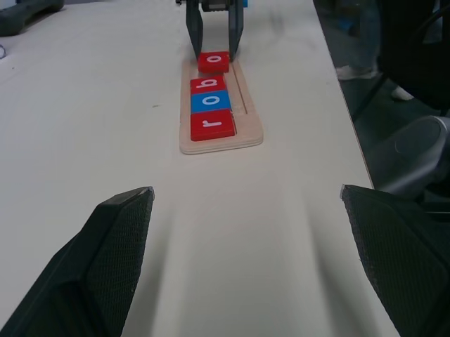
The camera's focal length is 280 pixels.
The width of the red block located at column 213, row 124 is 3.3 cm.
